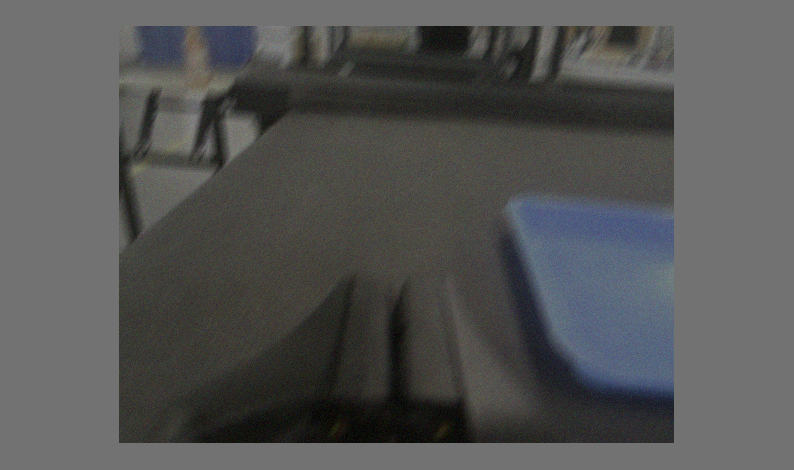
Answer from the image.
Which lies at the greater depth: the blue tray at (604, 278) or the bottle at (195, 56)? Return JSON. {"answer": "bottle"}
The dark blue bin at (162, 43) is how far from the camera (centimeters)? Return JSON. {"answer_cm": 145.8}
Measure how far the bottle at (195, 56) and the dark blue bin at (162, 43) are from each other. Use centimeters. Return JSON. {"answer_cm": 21.1}
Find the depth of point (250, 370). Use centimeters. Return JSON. {"answer_cm": 7.1}
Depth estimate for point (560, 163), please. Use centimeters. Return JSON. {"answer_cm": 72.7}
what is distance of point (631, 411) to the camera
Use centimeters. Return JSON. {"answer_cm": 26.3}
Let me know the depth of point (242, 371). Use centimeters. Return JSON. {"answer_cm": 7.1}
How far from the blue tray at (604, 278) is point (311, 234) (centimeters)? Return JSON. {"answer_cm": 28.9}
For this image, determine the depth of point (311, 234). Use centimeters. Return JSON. {"answer_cm": 44.6}
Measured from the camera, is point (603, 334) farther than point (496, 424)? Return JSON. {"answer": true}
